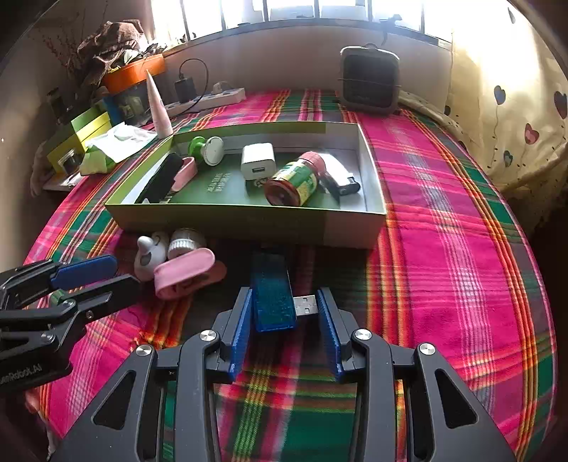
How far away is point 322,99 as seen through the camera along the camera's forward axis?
1.340 ft

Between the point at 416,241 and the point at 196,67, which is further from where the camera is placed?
the point at 196,67

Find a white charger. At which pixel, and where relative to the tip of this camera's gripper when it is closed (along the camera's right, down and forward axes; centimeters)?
[257, 161], offset (-2.4, -10.9, 6.5)

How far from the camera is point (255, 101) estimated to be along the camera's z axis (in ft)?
1.38

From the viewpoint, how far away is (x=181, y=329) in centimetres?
12.0

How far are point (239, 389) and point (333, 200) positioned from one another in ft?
0.51

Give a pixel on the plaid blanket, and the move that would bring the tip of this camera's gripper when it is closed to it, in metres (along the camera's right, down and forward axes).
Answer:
[444, 267], offset (0.120, -0.015, 0.001)

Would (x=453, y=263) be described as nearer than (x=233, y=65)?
Yes

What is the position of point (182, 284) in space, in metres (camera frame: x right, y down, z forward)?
(-0.064, 0.029, 0.127)

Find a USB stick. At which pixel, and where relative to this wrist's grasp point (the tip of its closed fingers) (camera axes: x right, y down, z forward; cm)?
(272, 295), offset (-0.6, -0.6, -1.4)

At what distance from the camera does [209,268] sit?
12.3 centimetres

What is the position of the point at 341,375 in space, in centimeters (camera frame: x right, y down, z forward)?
(2.1, 4.8, 6.4)

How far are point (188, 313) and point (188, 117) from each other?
1.492 ft

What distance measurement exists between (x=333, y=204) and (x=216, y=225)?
3.78 inches

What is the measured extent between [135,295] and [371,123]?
37.9 centimetres

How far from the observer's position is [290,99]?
0.41 metres

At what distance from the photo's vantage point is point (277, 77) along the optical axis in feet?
1.61

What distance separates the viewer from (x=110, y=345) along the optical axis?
0.11m

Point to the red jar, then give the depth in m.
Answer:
(295, 181), 0.154 m

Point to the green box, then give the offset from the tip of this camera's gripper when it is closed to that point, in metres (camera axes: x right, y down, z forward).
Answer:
(249, 217), offset (-0.023, -0.050, 0.010)

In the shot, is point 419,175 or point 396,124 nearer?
point 419,175

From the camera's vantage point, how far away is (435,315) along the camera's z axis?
0.11 meters
